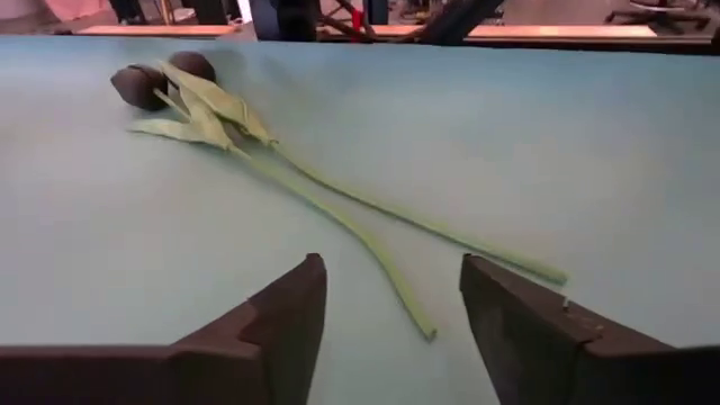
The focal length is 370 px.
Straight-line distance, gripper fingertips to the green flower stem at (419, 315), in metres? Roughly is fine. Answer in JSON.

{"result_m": 0.04}

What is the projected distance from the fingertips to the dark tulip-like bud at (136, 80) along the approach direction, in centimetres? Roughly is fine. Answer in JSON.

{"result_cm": 21}

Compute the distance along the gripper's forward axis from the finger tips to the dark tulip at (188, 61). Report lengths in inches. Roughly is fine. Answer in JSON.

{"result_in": 9}

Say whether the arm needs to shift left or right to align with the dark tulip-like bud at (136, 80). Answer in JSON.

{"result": "left"}

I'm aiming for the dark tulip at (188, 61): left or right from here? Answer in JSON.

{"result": "left"}

